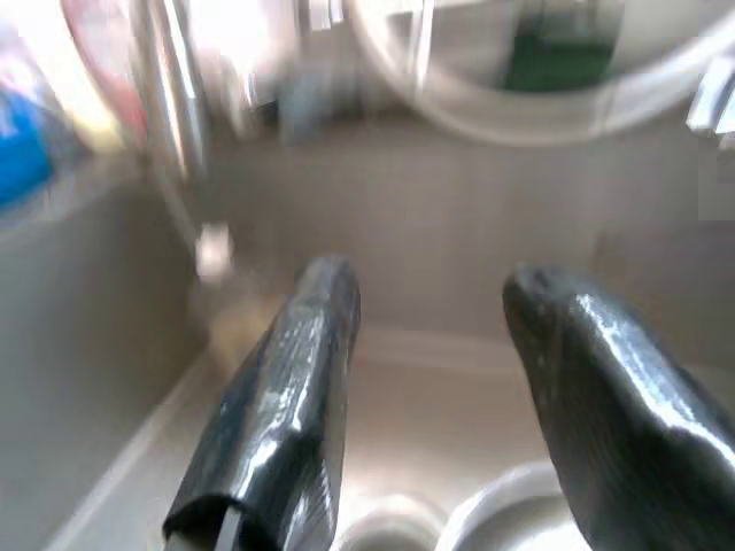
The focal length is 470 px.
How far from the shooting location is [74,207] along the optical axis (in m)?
0.358

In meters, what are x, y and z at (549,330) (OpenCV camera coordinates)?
(0.029, 0.010, 0.074)

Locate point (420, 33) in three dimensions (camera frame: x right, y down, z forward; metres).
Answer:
(0.028, -0.131, 0.255)

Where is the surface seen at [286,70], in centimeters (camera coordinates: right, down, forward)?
(-6.8, -16.0, 37.1)

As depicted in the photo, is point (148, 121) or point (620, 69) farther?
point (620, 69)

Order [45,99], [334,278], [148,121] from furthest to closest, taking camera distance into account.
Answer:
[45,99], [148,121], [334,278]

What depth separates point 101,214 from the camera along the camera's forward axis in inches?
14.94

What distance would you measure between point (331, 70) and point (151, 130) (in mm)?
206

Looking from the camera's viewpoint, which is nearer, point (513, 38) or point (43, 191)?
point (513, 38)

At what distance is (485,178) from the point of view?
0.312m

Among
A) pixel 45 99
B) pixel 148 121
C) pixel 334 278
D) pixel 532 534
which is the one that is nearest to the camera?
pixel 334 278

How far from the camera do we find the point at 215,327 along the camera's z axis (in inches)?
15.85

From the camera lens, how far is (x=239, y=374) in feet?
0.209

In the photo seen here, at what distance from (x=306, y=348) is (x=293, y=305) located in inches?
0.42

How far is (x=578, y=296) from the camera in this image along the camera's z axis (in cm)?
7.2

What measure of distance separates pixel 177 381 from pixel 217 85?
292 millimetres

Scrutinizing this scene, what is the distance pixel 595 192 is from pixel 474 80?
0.360ft

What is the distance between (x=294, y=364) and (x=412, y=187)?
287mm

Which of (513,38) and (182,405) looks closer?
(513,38)

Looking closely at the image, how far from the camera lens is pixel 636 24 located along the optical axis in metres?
0.280

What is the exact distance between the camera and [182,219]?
440 mm

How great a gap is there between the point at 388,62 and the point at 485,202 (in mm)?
114

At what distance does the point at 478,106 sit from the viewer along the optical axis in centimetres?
28.9
